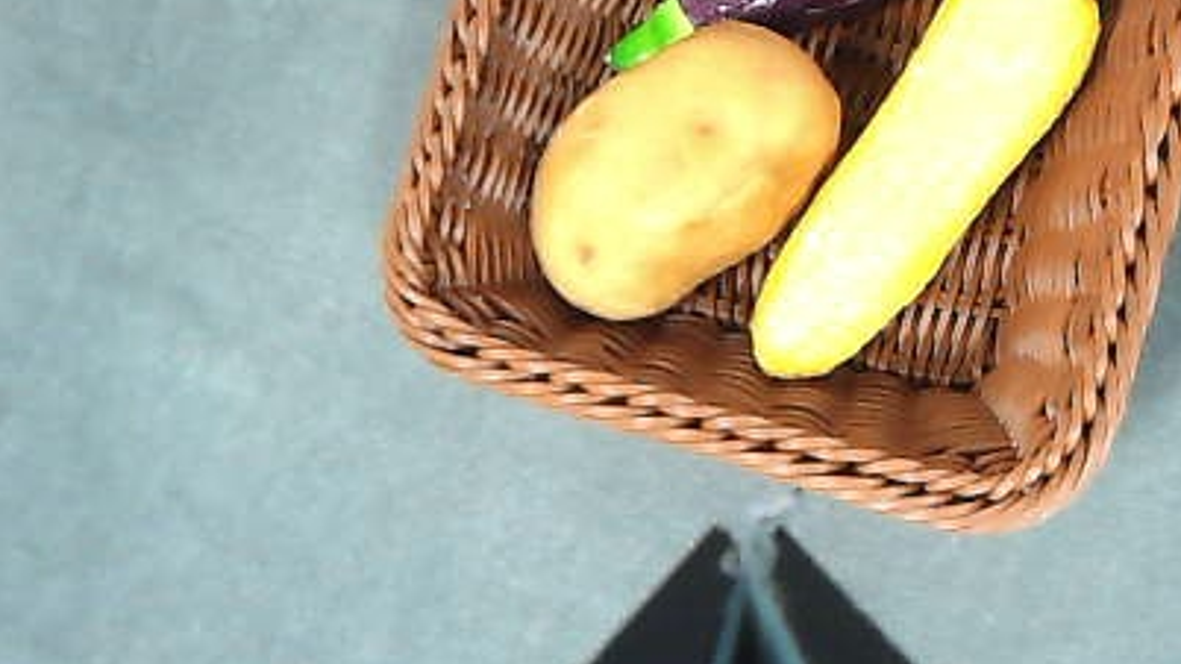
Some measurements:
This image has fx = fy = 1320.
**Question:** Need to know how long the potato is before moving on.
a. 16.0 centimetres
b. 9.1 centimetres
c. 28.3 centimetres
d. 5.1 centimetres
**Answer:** b

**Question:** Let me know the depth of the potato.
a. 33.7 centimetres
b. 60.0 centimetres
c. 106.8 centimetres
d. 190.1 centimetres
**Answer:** a

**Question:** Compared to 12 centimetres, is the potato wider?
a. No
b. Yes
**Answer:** a

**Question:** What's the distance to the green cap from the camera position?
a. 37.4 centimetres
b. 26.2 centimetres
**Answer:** a

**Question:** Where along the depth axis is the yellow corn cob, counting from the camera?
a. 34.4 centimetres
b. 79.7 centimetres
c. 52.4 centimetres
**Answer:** a

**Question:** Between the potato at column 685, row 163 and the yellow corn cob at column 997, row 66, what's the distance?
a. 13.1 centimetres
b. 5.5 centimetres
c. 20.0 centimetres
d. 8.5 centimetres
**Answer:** d

